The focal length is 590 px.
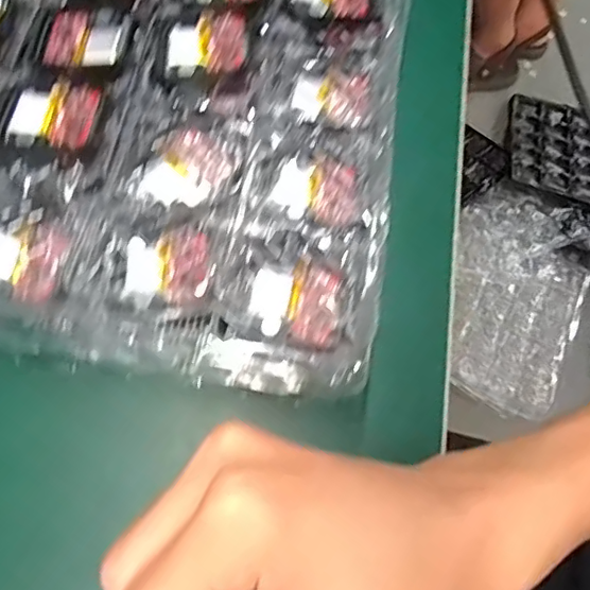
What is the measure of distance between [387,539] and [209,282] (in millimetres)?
113

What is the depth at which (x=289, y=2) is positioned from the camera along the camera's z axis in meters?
0.273

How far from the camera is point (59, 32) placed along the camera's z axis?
10.35 inches

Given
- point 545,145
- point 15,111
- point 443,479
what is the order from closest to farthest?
1. point 443,479
2. point 15,111
3. point 545,145

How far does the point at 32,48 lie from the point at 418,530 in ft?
0.821

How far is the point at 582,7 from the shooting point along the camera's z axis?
129.1 centimetres

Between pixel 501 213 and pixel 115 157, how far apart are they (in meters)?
0.948

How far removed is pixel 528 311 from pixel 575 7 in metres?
0.744

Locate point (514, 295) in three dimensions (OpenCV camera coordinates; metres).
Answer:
(0.372, 0.000, 1.021)

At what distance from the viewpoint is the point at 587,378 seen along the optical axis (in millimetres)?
980

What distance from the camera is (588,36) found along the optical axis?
1.317 m

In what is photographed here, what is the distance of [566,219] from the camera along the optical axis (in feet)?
3.502

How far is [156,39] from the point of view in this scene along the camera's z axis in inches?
10.33

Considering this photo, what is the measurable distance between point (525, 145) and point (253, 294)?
1052 millimetres

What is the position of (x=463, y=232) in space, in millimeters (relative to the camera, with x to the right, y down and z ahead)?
(294, -110, 1046)

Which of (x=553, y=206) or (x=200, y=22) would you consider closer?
(x=200, y=22)

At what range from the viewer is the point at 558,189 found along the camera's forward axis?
43.02 inches

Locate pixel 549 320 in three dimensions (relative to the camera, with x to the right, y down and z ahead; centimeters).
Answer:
(42.7, 4.3, 101.3)

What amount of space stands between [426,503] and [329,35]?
0.689 ft

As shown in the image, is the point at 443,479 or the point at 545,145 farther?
the point at 545,145

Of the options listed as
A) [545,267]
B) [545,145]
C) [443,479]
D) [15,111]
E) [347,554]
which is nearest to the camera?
[347,554]

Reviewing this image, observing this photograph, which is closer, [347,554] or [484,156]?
[347,554]

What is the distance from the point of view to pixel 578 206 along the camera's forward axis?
1.081 metres
